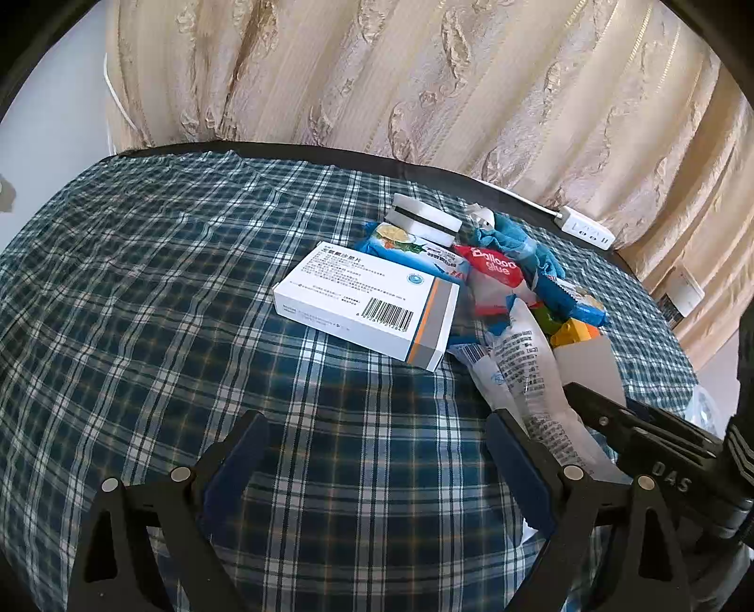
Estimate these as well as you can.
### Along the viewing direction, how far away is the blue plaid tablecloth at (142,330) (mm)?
approx. 133 millimeters

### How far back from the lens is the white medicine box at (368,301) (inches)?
approx. 6 inches

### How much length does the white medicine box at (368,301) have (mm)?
approx. 101 millimeters

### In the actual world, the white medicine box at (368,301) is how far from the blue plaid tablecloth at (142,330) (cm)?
approx. 14 centimeters

